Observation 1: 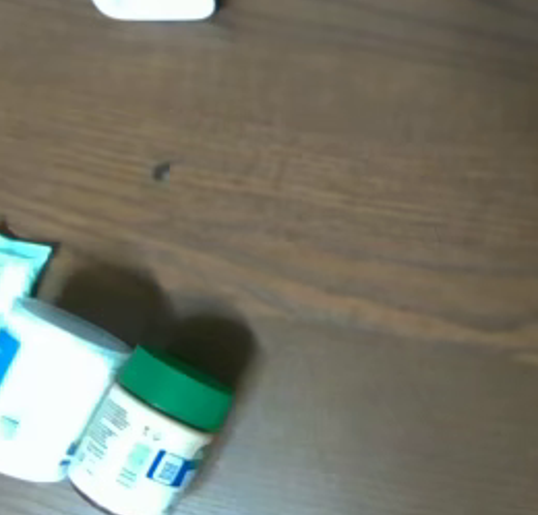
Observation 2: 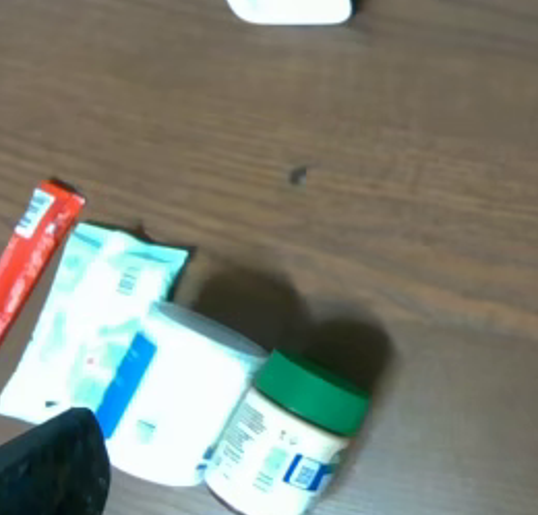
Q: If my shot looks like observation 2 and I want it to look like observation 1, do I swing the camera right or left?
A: right
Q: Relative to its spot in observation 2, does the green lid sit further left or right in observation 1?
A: left
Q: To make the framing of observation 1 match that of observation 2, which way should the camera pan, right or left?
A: left
